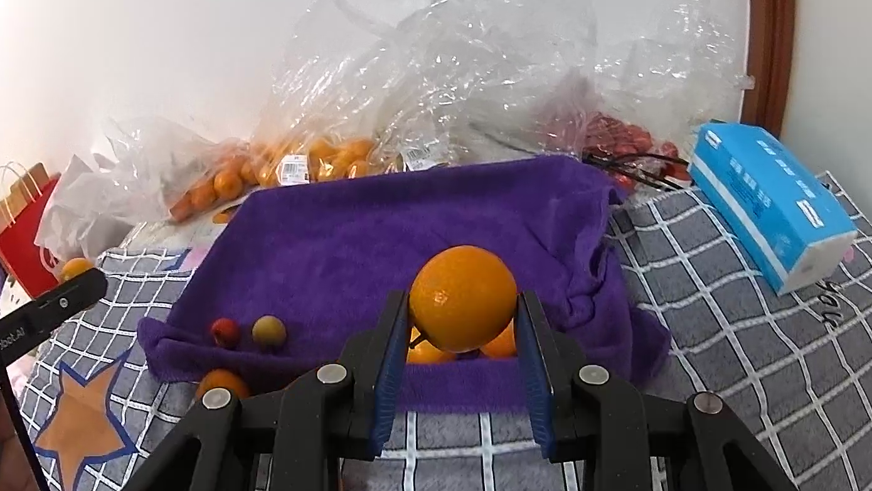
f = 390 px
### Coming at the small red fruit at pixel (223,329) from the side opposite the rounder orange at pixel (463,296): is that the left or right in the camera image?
left

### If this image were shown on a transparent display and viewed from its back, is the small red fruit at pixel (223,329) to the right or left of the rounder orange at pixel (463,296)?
right

